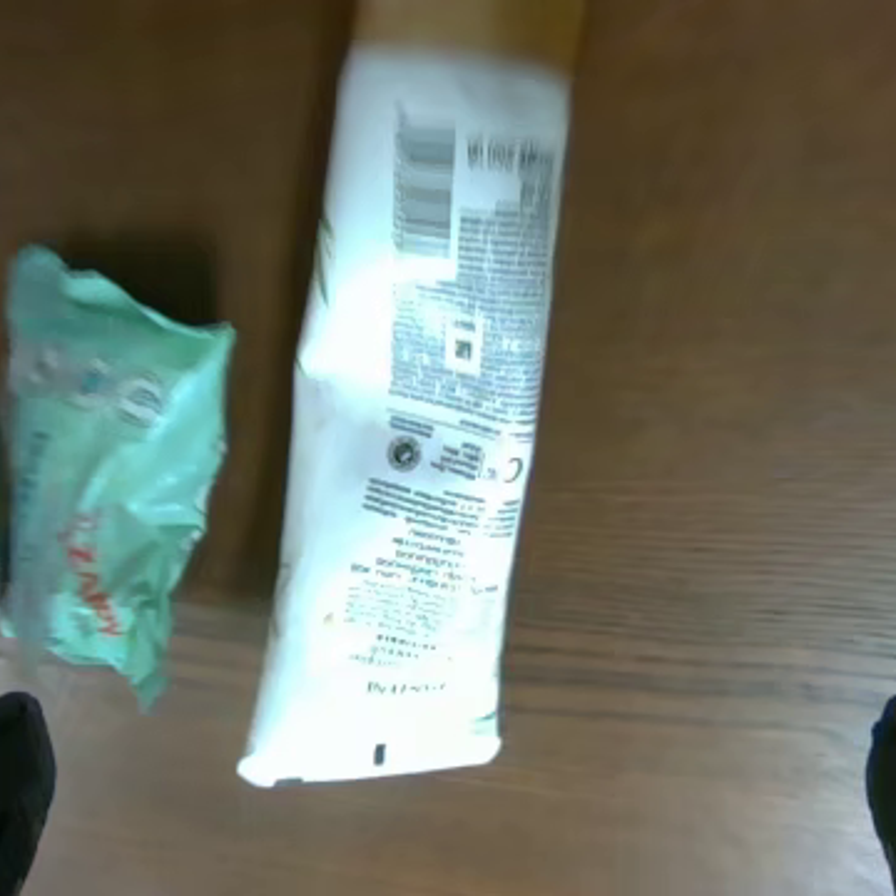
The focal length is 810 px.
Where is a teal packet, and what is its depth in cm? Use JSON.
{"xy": [115, 372], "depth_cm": 20.6}
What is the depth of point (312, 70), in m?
0.21
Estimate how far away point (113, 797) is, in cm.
28.9
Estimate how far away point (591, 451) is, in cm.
21.7
